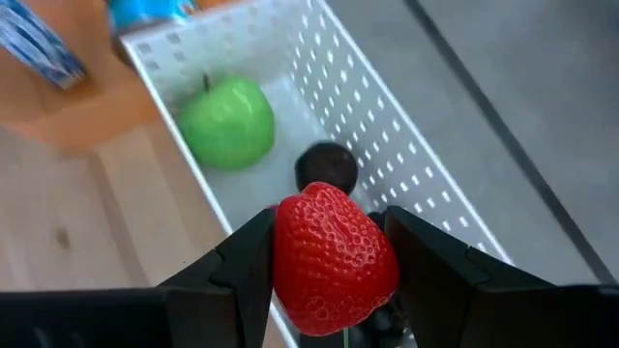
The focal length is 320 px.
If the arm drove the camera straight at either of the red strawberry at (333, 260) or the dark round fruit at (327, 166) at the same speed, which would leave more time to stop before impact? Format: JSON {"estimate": "the dark round fruit"}
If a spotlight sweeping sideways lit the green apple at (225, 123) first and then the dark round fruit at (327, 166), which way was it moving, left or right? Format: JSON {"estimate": "right"}
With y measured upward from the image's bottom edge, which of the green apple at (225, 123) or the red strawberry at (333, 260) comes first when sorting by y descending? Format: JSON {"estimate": "the green apple"}
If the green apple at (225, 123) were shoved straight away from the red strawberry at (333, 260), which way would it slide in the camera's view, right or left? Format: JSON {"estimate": "left"}
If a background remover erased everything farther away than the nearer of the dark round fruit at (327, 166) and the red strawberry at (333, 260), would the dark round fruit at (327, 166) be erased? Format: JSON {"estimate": "yes"}
